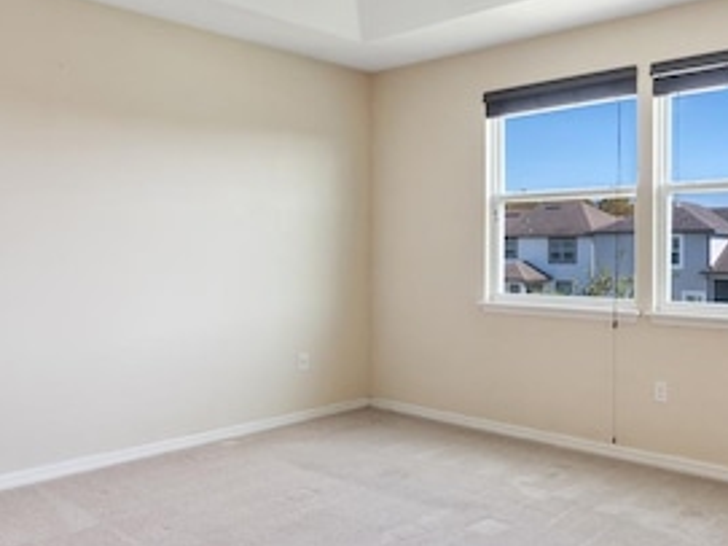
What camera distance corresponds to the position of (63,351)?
13.6ft

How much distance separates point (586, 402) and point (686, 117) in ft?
5.78

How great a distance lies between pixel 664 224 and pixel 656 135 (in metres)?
0.50

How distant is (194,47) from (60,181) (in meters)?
1.13

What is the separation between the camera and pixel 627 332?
386cm

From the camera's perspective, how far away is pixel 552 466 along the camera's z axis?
3.81 metres

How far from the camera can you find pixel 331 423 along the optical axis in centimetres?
500

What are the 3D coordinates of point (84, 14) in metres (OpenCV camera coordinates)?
(-1.44, -1.41, 4.14)

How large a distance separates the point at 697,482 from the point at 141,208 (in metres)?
3.43

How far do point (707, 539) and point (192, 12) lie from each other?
3.78 metres

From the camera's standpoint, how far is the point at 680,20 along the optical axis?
11.5 ft

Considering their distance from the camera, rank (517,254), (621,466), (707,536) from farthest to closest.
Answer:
1. (517,254)
2. (621,466)
3. (707,536)

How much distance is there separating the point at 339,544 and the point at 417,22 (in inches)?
112

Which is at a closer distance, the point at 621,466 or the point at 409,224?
the point at 621,466

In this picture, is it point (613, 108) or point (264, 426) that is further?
point (264, 426)

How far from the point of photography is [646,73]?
3679 mm

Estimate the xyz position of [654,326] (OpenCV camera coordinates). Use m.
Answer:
(1.65, 0.30, 3.72)

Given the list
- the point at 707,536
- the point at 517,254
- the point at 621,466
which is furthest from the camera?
the point at 517,254

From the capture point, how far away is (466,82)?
4715 mm

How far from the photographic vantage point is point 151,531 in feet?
10.8

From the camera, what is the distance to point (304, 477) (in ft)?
12.7

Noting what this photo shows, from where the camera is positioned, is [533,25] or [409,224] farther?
[409,224]

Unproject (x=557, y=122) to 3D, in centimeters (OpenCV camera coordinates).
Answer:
(126, -97, 431)
